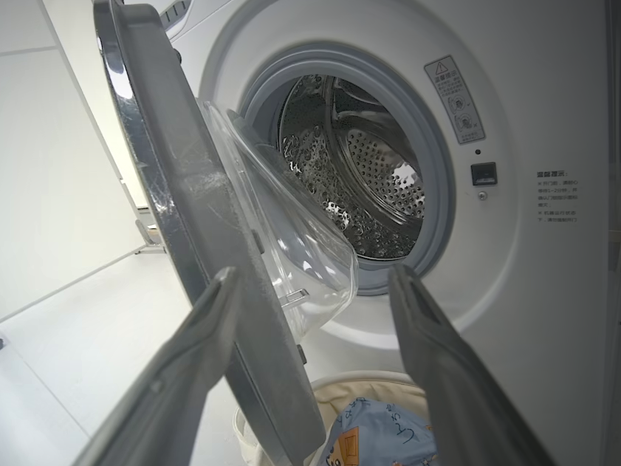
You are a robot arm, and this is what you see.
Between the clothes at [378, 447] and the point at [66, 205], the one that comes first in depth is the clothes at [378, 447].
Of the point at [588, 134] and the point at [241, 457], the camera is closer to the point at [588, 134].
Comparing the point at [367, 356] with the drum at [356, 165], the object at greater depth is the drum at [356, 165].
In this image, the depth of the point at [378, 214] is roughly 84 centimetres.
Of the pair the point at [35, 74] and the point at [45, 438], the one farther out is the point at [35, 74].
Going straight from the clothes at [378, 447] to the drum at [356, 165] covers 60 centimetres.
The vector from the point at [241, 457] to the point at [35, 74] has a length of 196 centimetres.
